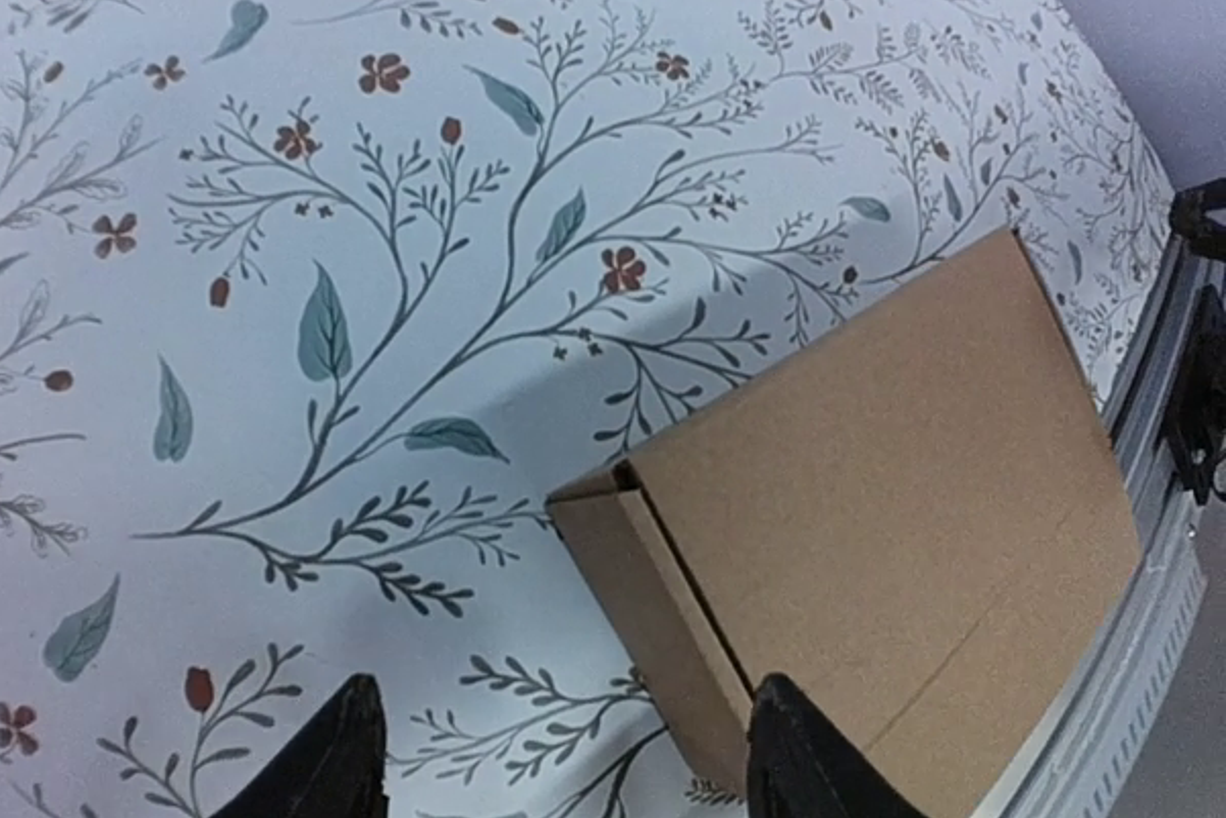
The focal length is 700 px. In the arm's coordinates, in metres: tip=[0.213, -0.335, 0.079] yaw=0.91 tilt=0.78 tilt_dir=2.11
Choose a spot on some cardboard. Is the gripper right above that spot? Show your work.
Cardboard: at (892, 523)
Going straight down, the gripper lands at: (461, 646)
Gap right in the image ≈ 0.093 m
Gap up in the image ≈ 0.029 m
Image right, in the arm's axes = (cos(yaw), sin(yaw)) = (cos(0.91), sin(0.91)) = (0.614, 0.790)
Image up, in the arm's axes = (-sin(yaw), cos(yaw)) = (-0.790, 0.614)
Move = gap right · image right + gap up · image up = 0.093 · (0.614, 0.790) + 0.029 · (-0.790, 0.614) = (0.034, 0.091) m
Target = tip + move = (0.213, -0.335) + (0.034, 0.091) = (0.247, -0.244) m
Distance to move = √(0.034² + 0.091²) = 0.097 m
Lined up (within 0.02 m)? 0.097 ≥ 0.02, so no
